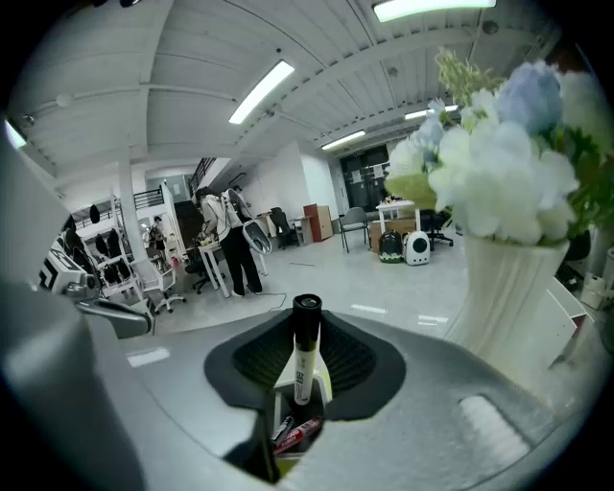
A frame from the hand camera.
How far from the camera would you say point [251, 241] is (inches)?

59.2 inches

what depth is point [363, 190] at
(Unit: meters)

4.501 meters

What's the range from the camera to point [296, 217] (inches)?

155.4 inches

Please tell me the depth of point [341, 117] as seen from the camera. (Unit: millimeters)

2669 millimeters

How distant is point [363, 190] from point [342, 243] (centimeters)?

257.9 centimeters

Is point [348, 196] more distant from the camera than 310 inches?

no

